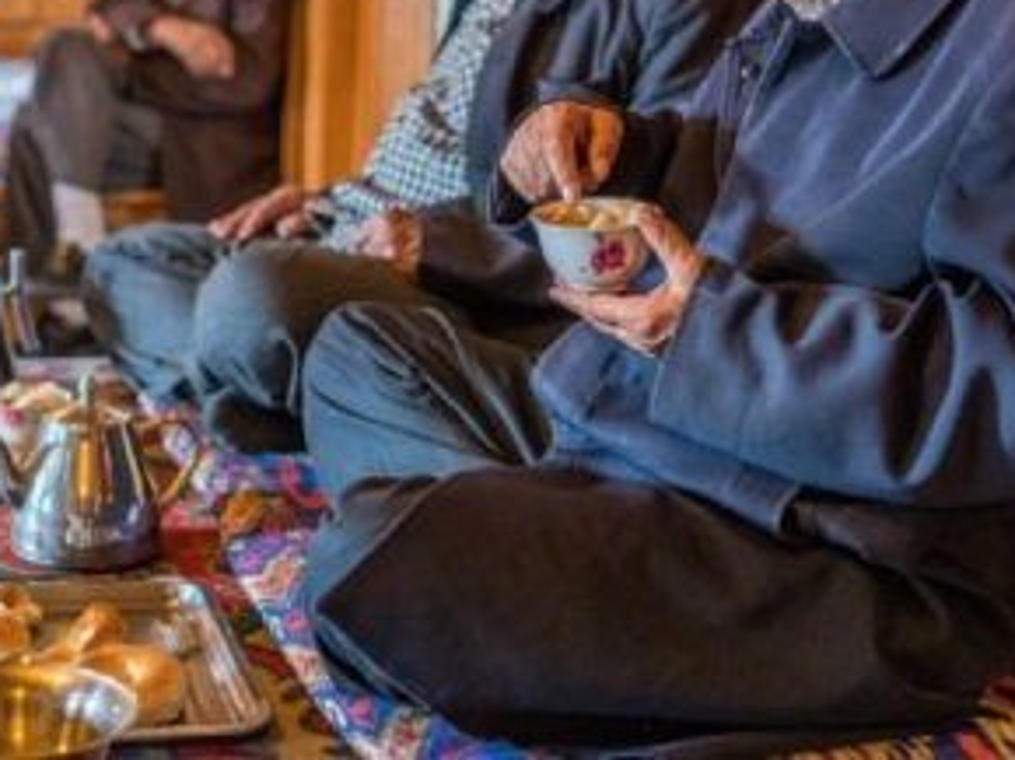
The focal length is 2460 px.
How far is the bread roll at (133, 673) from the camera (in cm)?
235.0
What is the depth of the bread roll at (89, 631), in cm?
247.9
